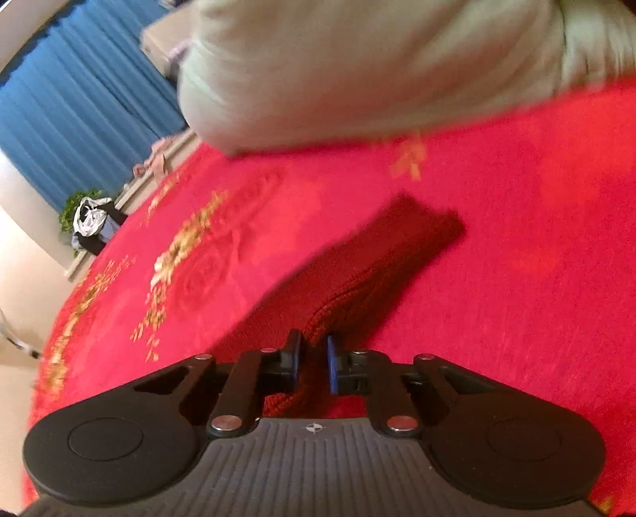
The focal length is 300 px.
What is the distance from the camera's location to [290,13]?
0.22 meters

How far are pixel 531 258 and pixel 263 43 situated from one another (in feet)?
1.09

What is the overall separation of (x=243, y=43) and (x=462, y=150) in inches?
10.77

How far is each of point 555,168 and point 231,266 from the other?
0.36 m

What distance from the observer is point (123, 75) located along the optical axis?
5.052ft

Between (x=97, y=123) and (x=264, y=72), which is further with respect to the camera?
(x=97, y=123)

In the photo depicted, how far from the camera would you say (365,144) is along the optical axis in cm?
37.2

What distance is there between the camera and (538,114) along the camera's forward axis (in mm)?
225

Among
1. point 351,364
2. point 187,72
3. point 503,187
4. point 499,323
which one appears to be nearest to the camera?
point 351,364

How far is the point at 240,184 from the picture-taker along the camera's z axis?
0.53m

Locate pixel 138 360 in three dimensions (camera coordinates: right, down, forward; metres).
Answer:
(-0.237, 0.126, 0.336)

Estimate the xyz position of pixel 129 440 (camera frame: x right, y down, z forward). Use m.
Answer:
(-0.038, 0.035, 0.044)

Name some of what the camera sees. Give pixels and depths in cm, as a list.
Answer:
- potted plant (74, 205): 151.3 cm
- pale pillow (378, 68): 25.3 cm

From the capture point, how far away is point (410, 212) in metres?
0.23

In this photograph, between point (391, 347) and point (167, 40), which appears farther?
point (167, 40)

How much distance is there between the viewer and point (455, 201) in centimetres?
22.6

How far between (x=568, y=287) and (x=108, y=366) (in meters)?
0.57

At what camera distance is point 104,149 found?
1.73 meters
